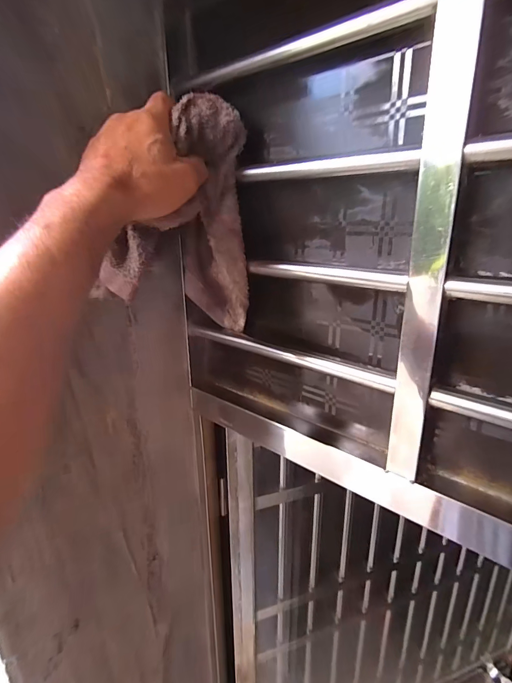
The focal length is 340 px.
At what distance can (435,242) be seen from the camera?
22.7 cm

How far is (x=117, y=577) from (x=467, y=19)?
64.0 centimetres

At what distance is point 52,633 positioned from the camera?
1.358 feet

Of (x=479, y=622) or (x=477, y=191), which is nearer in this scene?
(x=477, y=191)

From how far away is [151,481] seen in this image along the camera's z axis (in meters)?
0.466

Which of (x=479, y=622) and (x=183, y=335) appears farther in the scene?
(x=479, y=622)

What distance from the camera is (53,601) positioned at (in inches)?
15.97

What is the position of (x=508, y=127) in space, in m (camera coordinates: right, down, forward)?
(0.159, -0.135, 0.208)

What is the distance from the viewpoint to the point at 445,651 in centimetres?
89.2

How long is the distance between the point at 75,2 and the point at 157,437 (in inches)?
17.10

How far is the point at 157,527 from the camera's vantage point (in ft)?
1.628

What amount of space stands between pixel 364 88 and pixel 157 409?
0.385 metres

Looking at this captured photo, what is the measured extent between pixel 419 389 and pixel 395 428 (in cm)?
4.2

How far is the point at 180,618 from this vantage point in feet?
1.876

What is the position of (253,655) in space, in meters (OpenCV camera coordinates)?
(-0.004, 0.572, 0.652)

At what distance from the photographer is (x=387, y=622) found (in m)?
0.784

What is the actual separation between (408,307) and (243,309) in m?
0.172

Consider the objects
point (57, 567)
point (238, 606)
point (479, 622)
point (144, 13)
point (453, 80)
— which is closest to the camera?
point (453, 80)

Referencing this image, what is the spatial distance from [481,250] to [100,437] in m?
0.411

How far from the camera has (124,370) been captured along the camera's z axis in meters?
0.400

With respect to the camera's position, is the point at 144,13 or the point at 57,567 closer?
the point at 144,13

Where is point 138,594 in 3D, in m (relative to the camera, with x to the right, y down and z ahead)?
(-0.165, 0.353, 0.503)

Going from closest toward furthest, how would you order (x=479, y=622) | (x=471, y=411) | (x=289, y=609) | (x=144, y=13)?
(x=471, y=411) → (x=144, y=13) → (x=289, y=609) → (x=479, y=622)
